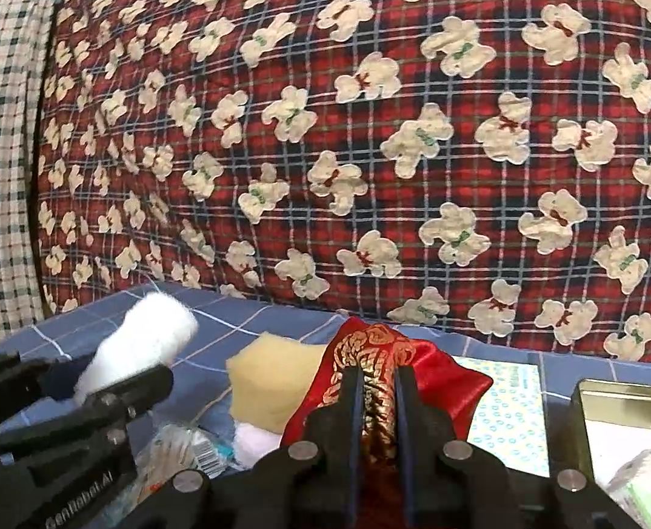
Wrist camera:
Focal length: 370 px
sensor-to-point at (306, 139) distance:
0.418m
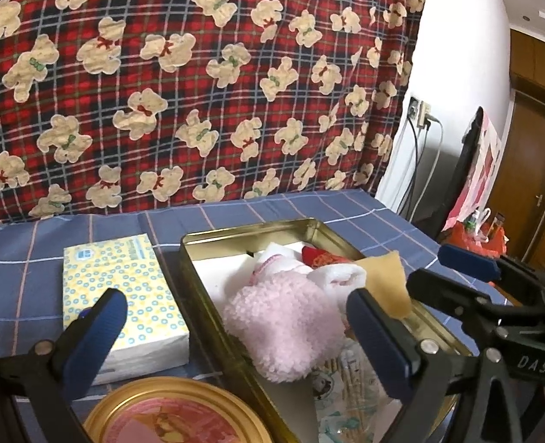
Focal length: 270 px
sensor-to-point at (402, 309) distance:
0.220m
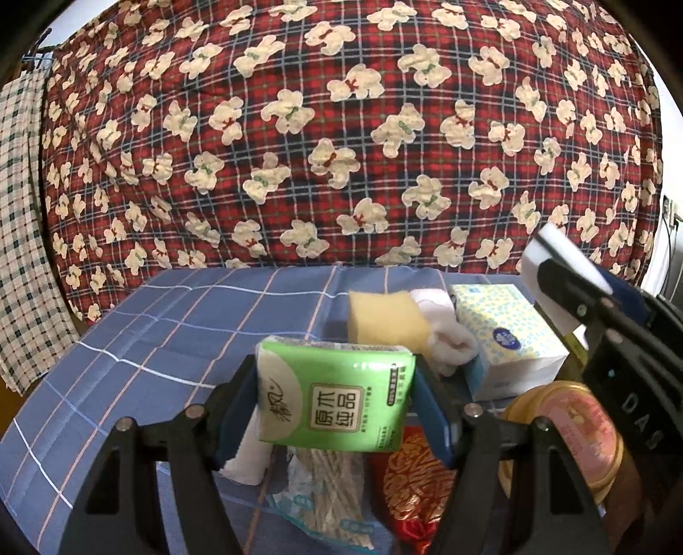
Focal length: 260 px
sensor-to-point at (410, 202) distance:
0.362m
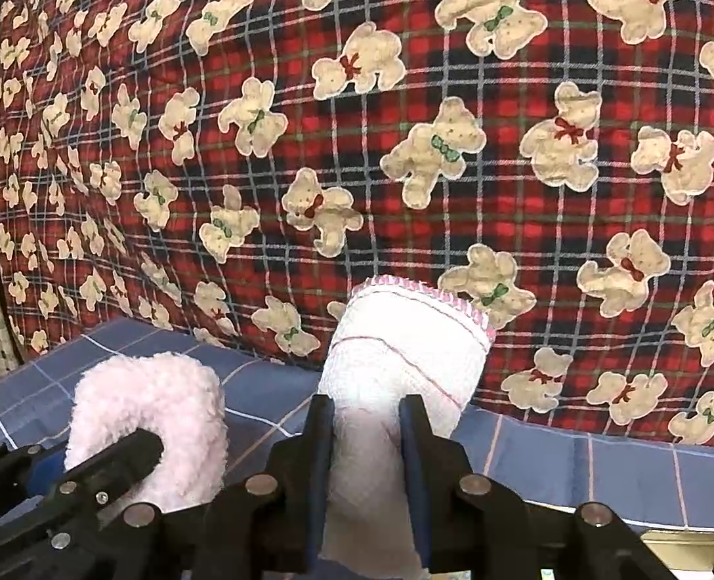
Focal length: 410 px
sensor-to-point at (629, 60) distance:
0.194m
